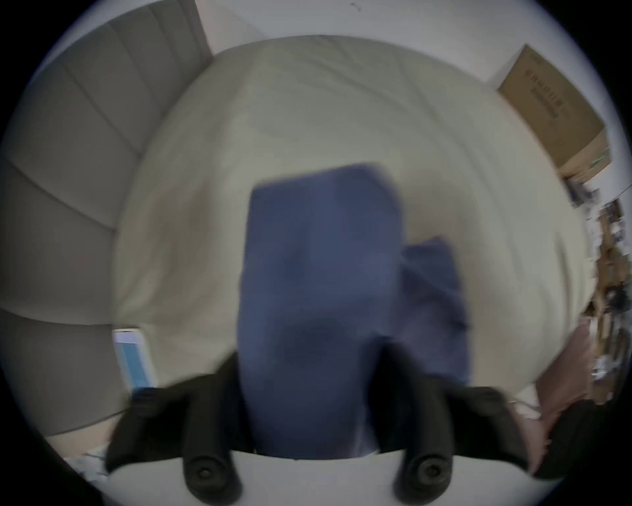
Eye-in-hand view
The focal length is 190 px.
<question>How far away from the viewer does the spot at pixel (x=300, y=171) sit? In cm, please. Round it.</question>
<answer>21</answer>
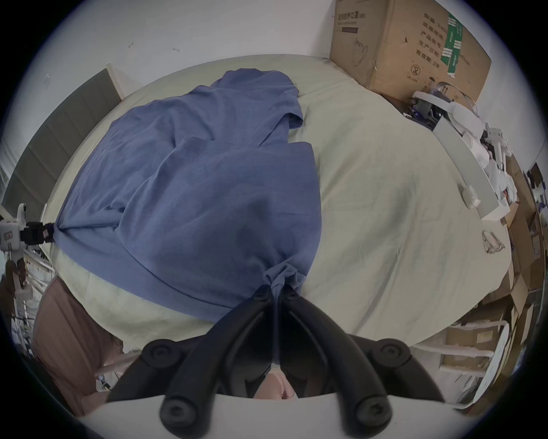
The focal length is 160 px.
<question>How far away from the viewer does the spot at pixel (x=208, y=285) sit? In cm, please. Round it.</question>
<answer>12</answer>
